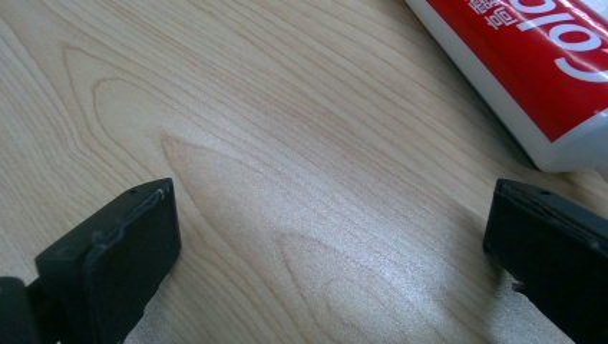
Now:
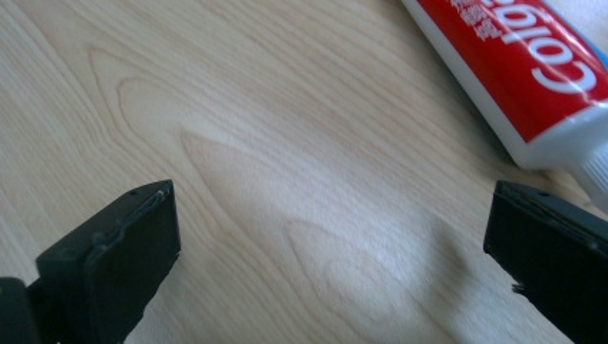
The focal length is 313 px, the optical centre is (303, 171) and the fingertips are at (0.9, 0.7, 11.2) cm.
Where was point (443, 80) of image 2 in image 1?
[450, 78]
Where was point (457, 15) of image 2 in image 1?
[465, 4]
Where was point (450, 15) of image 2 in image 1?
[457, 4]
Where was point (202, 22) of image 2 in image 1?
[188, 19]
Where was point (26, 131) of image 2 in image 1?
out of view
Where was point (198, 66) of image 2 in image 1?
[183, 65]
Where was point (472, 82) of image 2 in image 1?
[484, 76]
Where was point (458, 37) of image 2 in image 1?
[466, 28]
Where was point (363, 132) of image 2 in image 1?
[364, 134]
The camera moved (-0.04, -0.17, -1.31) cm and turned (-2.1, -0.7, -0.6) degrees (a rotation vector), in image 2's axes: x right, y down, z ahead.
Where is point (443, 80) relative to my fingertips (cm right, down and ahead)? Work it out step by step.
Same point in image 1: (450, 78)
Lens distortion: small
With the camera's turn undone = (450, 78) rotated by (2.1, 0.7, 0.6) degrees = (457, 66)
Parallax in x = 457 - 443 = 14 px
Pixels from centre = 457 - 303 = 154 px
Depth = (focal length * move right - pixels from centre * move ahead) / parallax = (313 * (-0.04) - 154 * (-1.31)) / 14 = (-12.52 - (-201.74)) / 14 = 189.22 / 14 = 13.5 cm
Right of the camera = (x - centre x) * depth / focal length = (443 - 303) * 13.5 / 313 = 6.0 cm
Down from the camera = (y - centre y) * depth / focal length = (80 - 171) * 13.5 / 313 = -3.9 cm
Offset = (right, down, depth) - fingertips = (6.0, -3.9, 13.5) - (0.9, 0.7, 11.2) = (5.1, -4.6, 2.3) cm
If I closed now, would that point be between the fingertips? no
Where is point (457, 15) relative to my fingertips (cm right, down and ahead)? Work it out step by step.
Same point in image 1: (465, 4)
Lens distortion: small
With the camera's turn undone = (465, 4) rotated by (2.1, 0.7, 0.6) degrees = (475, -10)
Parallax in y = -10 - 15 = -25 px
Pixels from centre = -10 - 171 = -181 px
Depth = (focal length * move down - pixels from centre * move ahead) / parallax = (313 * (-0.17) - (-181) * (-1.31)) / (-25) = (-53.21 - 237.11) / (-25) = -290.32 / (-25) = 11.6 cm
Right of the camera = (x - centre x) * depth / focal length = (457 - 303) * 11.6 / 313 = 5.7 cm
Down from the camera = (y - centre y) * depth / focal length = (15 - 171) * 11.6 / 313 = -5.8 cm
Offset = (right, down, depth) - fingertips = (5.7, -5.8, 11.6) - (0.9, 0.7, 11.2) = (4.8, -6.5, 0.4) cm
If I closed now, would that point be between the fingertips? no
